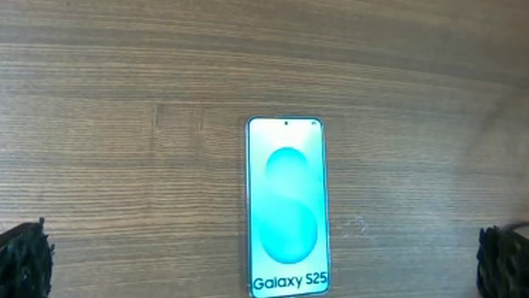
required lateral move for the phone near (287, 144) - right
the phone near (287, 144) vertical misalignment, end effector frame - 14 centimetres down
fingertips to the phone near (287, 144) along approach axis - 26 centimetres
